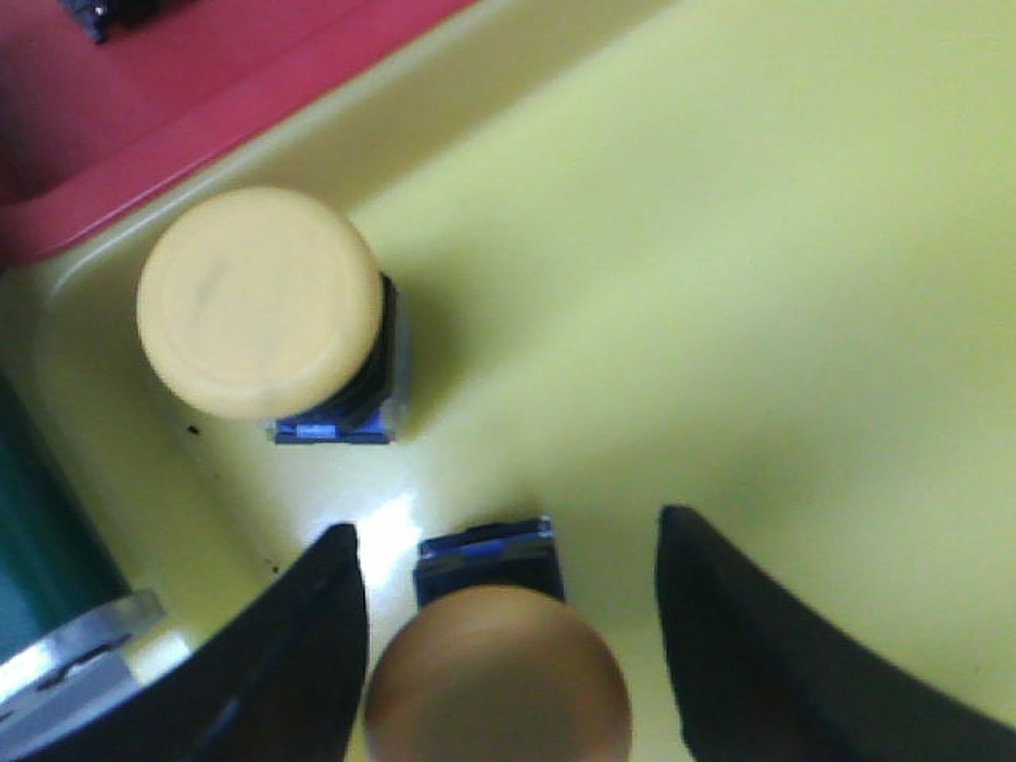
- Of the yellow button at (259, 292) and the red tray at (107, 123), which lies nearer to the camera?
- Closer: the yellow button
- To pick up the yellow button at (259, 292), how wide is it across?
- About 3.9 centimetres across.
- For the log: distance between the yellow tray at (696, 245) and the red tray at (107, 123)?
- Around 16.1 centimetres, point to point.
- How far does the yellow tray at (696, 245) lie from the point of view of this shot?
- About 20.9 centimetres.
